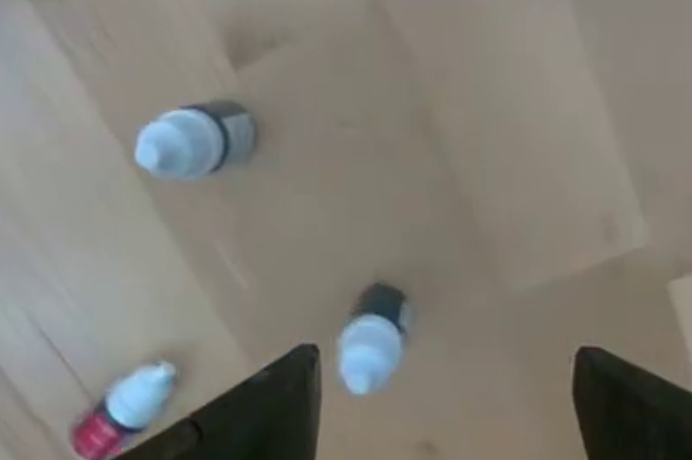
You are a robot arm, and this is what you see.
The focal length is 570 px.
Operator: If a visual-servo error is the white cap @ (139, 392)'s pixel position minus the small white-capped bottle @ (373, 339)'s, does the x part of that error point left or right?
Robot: left
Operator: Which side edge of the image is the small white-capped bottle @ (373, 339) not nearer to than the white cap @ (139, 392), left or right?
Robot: left
